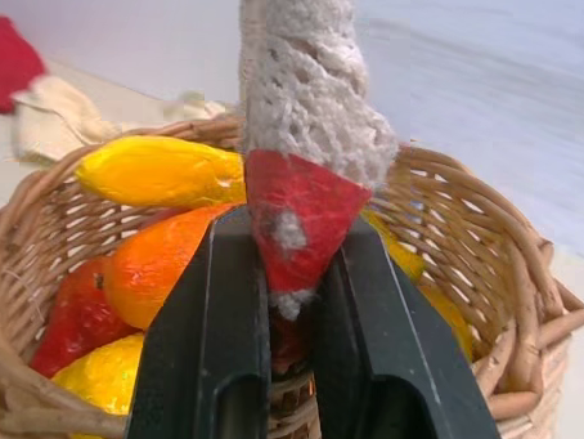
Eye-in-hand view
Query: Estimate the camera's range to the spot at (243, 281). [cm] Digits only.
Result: 6.3
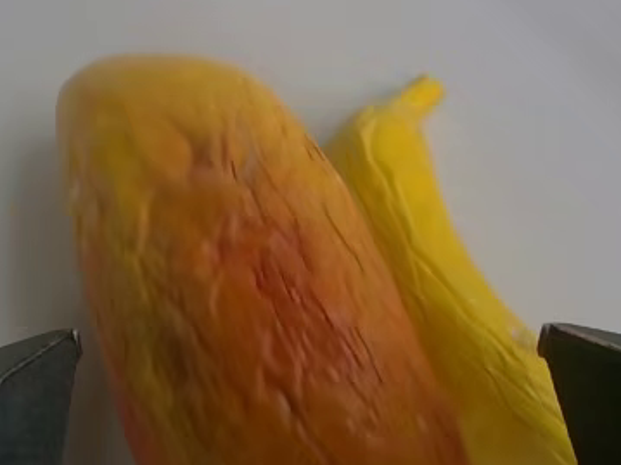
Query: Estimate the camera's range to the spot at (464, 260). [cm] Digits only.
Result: 13.4
